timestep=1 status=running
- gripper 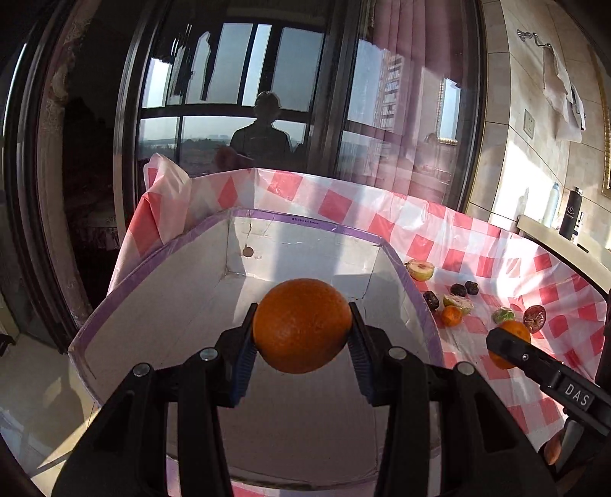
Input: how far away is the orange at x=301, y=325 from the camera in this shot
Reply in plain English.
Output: 89mm, roughly.
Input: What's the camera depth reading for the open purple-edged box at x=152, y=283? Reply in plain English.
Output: Its depth is about 196mm.
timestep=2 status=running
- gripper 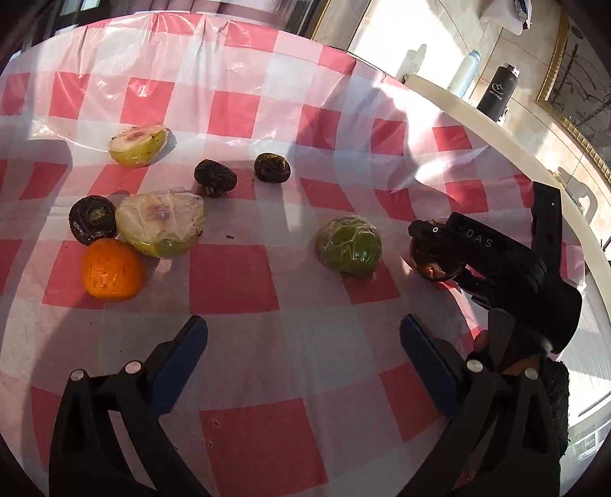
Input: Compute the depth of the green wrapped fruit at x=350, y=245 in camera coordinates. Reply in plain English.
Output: It's about 175mm away.
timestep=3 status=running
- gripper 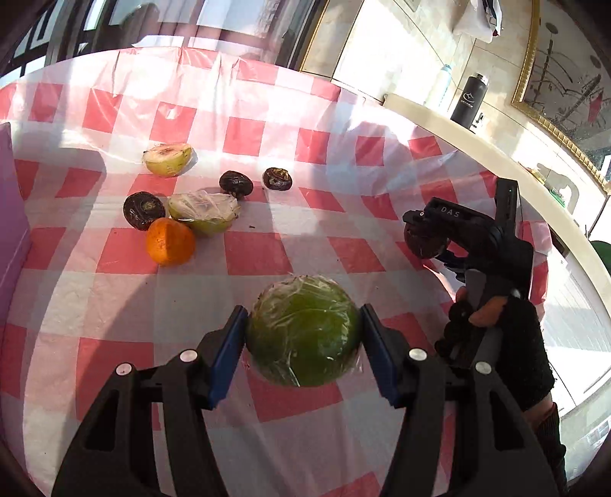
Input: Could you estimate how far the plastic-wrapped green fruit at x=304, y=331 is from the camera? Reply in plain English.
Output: It's 90mm away.
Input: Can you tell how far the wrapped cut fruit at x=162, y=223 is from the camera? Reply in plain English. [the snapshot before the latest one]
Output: Roughly 119mm.
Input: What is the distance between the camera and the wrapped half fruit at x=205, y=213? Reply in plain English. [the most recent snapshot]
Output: 172mm or so.
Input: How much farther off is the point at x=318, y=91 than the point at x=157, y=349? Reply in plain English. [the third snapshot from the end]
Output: Around 258mm, I think.
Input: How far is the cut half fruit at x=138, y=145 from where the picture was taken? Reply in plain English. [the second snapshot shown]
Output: That's 160mm.
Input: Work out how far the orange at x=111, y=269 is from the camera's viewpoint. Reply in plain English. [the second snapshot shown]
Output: Its depth is about 88mm.
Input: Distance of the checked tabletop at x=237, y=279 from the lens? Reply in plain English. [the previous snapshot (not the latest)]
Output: Close to 150mm.
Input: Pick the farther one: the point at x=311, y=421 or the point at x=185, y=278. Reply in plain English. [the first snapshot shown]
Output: The point at x=185, y=278 is further away.
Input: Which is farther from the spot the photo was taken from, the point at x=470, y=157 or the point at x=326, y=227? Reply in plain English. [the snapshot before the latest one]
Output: My answer is the point at x=470, y=157.
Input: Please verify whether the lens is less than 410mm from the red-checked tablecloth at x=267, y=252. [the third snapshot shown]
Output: Yep.
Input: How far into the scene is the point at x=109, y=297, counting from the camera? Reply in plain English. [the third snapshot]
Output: Roughly 120mm.
